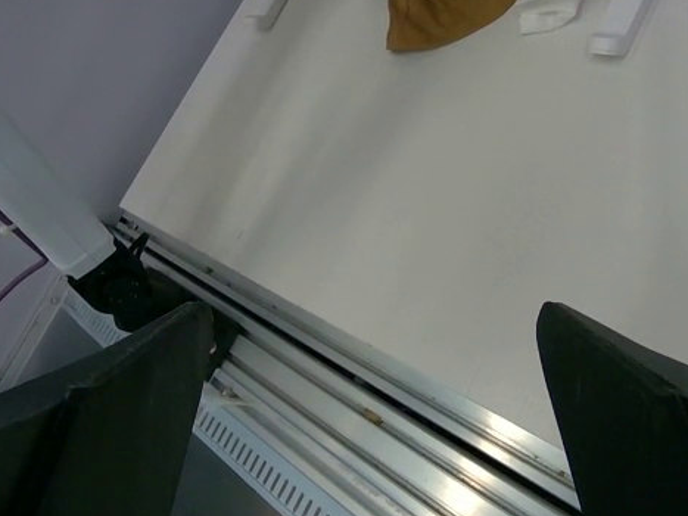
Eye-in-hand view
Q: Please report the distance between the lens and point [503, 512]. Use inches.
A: about 16.6 in
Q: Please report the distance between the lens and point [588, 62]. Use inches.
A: about 20.2 in
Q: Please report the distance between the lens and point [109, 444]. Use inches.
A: about 3.8 in
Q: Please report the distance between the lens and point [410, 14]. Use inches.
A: about 25.8 in
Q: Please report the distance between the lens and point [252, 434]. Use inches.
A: about 22.8 in
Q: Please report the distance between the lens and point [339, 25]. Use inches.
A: about 29.2 in
